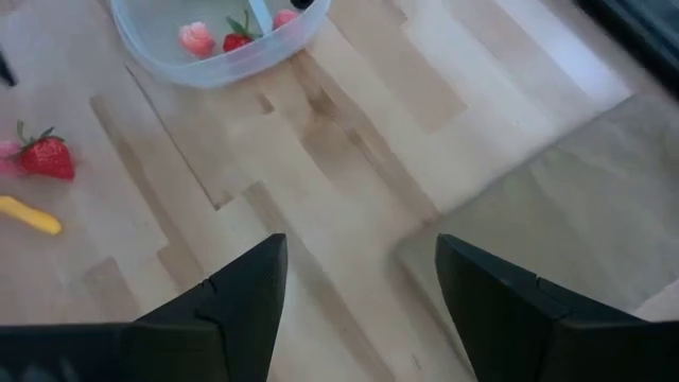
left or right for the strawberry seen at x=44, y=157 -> Left
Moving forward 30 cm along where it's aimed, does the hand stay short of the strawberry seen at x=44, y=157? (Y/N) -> N
